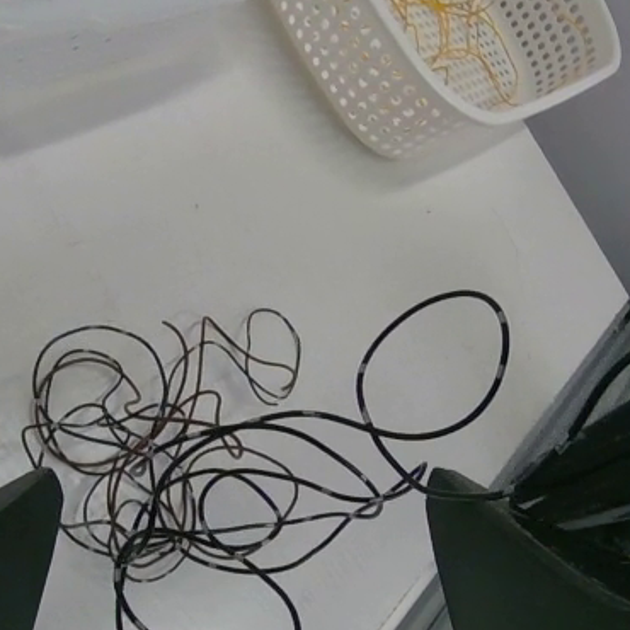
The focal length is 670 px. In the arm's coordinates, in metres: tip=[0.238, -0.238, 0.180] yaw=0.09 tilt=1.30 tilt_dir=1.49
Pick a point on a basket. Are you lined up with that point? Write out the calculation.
Basket: at (423, 70)
Spot straight below the gripper: (38, 570)
Offset right in the image: about 0.176 m
Offset up in the image: about 0.299 m
Image right, in the arm's axes = (cos(yaw), sin(yaw)) = (cos(0.09), sin(0.09)) = (0.996, 0.090)
Image up, in the arm's axes = (-sin(yaw), cos(yaw)) = (-0.090, 0.996)
Move = offset right * image right + offset up * image up = 0.176 * (0.996, 0.090) + 0.299 * (-0.090, 0.996) = (0.148, 0.314) m
New position = tip + move = (0.238, -0.238) + (0.148, 0.314) = (0.386, 0.076) m
Distance to move = sqrt(0.148^2 + 0.314^2) = 0.347 m
Lined up (within 0.02 m)? 0.347 >= 0.02, so no
